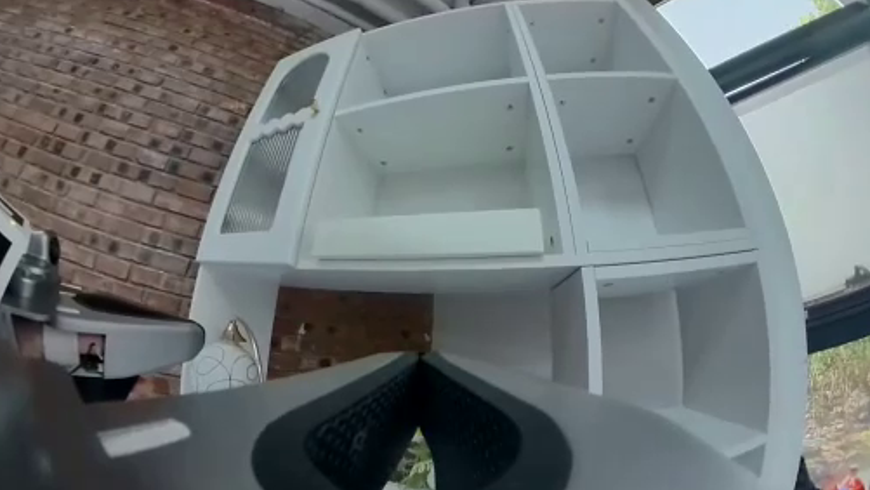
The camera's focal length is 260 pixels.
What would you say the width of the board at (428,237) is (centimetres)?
6.0 centimetres
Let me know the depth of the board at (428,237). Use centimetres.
33.7 centimetres
